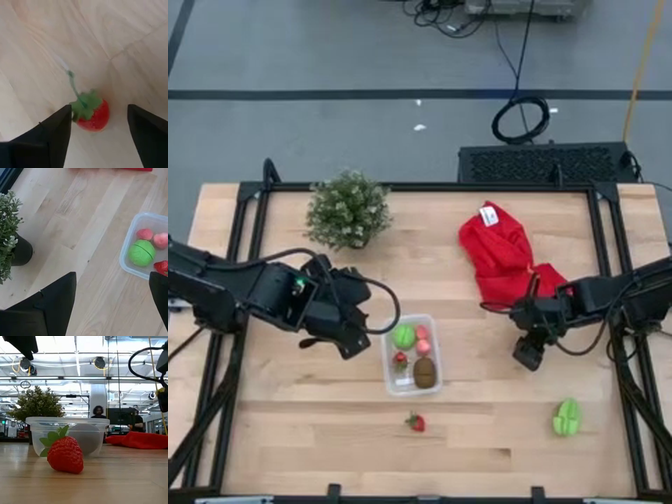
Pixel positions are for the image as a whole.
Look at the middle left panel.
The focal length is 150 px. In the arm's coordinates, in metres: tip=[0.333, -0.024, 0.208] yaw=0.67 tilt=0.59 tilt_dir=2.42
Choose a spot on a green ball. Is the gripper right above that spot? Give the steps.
Green ball: at (142, 253)
Spot straight below the gripper: (117, 286)
Error right in the image ~ 0.048 m
Error up in the image ~ 0.060 m
Image right, in the arm's axes = (cos(yaw), sin(yaw)) = (cos(0.67), sin(0.67)) = (0.784, 0.621)
Image up, in the arm's axes = (-sin(yaw), cos(yaw)) = (-0.621, 0.784)
Move = error right * image right + error up * image up = 0.048 * (0.784, 0.621) + 0.060 * (-0.621, 0.784) = (0.000, 0.077) m
New position = tip + move = (0.333, -0.024) + (0.000, 0.077) = (0.333, 0.053) m
Distance to move = sqrt(0.000**2 + 0.077**2) = 0.077 m
Lined up (within 0.02 m)? 0.077 >= 0.02, so no
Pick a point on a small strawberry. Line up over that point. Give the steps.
Small strawberry: at (164, 266)
Spot straight below the gripper: (117, 286)
Error right in the image ~ 0.089 m
Error up in the image ~ 0.035 m
Image right, in the arm's axes = (cos(yaw), sin(yaw)) = (cos(0.67), sin(0.67)) = (0.784, 0.621)
Image up, in the arm's axes = (-sin(yaw), cos(yaw)) = (-0.621, 0.784)
Move = error right * image right + error up * image up = 0.089 * (0.784, 0.621) + 0.035 * (-0.621, 0.784) = (0.048, 0.083) m
New position = tip + move = (0.333, -0.024) + (0.048, 0.083) = (0.381, 0.059) m
Distance to move = sqrt(0.048**2 + 0.083**2) = 0.096 m
Already lined up (within 0.02 m)? 0.096 >= 0.02, so no
